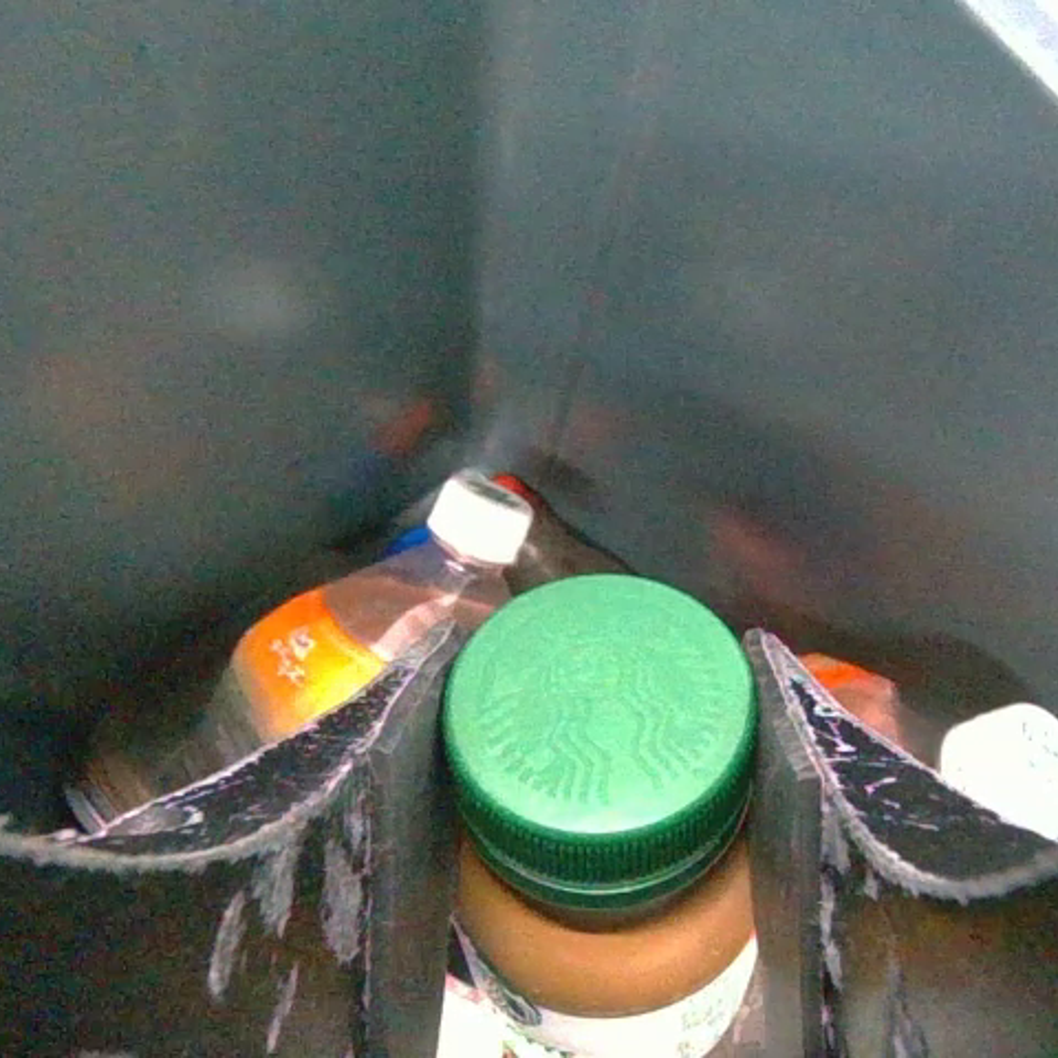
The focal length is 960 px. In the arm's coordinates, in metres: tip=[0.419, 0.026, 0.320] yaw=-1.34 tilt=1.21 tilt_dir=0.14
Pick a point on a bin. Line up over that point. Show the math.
Bin: at (776, 265)
Spot straight below the gripper: (615, 646)
Offset right in the image ≈ 0.037 m
Offset up in the image ≈ 0.089 m
Image right, in the arm's axes = (cos(yaw), sin(yaw)) = (cos(-1.34), sin(-1.34)) = (0.229, -0.973)
Image up, in the arm's axes = (-sin(yaw), cos(yaw)) = (0.973, 0.229)
Move = offset right * image right + offset up * image up = 0.037 * (0.229, -0.973) + 0.089 * (0.973, 0.229) = (0.095, -0.016) m
Goal = tip + move = (0.419, 0.026) + (0.095, -0.016) = (0.514, 0.010) m
Length of the move = sqrt(0.095^2 + (-0.016)^2) = 0.096 m
Lined up already (within 0.02 m)? 0.096 >= 0.02, so no
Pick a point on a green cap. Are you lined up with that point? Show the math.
Green cap: at (600, 684)
Spot straight below the gripper: (615, 646)
Offset right in the image ≈ -0.008 m
Offset up in the image ≈ -0.011 m
Image right, in the arm's axes = (cos(yaw), sin(yaw)) = (cos(-1.34), sin(-1.34)) = (0.229, -0.973)
Image up, in the arm's axes = (-sin(yaw), cos(yaw)) = (0.973, 0.229)
Move = offset right * image right + offset up * image up = -0.008 * (0.229, -0.973) + (-0.011) * (0.973, 0.229) = (-0.013, 0.005) m
Goal = tip + move = (0.419, 0.026) + (-0.013, 0.005) = (0.406, 0.031) m
Length of the move = sqrt((-0.013)^2 + 0.005^2) = 0.014 m
Lined up (within 0.02 m)? 0.014 < 0.02, so yes
